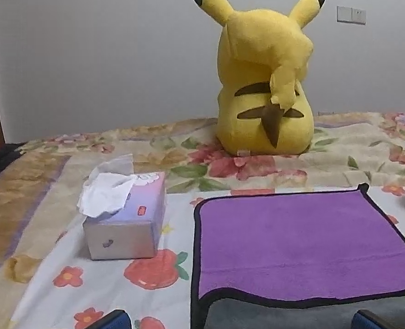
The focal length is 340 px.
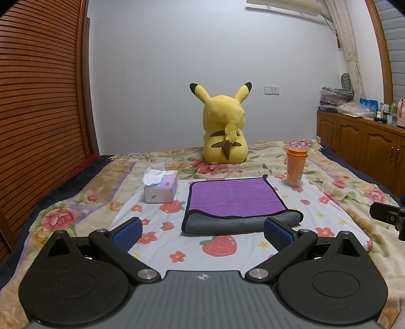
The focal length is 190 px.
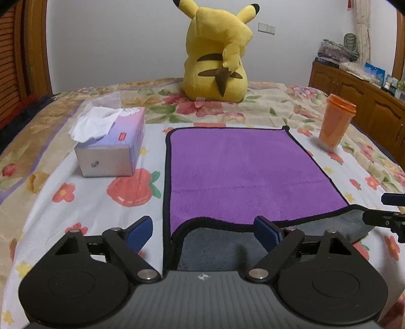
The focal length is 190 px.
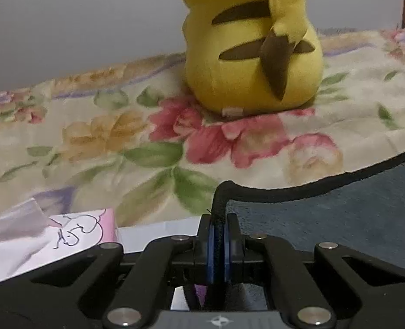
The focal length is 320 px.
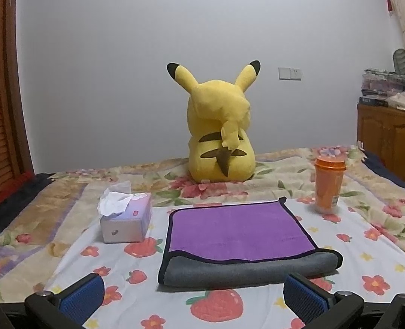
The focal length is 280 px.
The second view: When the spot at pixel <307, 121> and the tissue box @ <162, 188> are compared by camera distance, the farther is the spot at pixel <307, 121>.
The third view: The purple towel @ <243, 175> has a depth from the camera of 0.29 meters.
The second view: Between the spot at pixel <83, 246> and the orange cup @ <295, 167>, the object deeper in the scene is the orange cup @ <295, 167>.
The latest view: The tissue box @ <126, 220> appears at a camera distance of 0.54 meters.
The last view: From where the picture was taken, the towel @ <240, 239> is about 0.54 meters away.
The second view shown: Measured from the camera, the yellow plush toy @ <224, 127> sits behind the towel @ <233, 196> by 0.30 meters.
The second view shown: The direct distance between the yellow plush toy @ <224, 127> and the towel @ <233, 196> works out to 0.43 meters.
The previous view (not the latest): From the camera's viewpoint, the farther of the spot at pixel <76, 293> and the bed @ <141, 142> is the bed @ <141, 142>.
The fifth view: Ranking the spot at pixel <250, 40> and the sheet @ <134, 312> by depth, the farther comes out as the spot at pixel <250, 40>.
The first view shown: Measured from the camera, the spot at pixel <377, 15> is 1.58 meters away.
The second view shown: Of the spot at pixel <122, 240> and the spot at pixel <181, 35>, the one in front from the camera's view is the spot at pixel <122, 240>.
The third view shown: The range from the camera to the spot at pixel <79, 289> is 0.04 meters.
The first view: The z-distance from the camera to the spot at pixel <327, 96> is 1.77 meters.
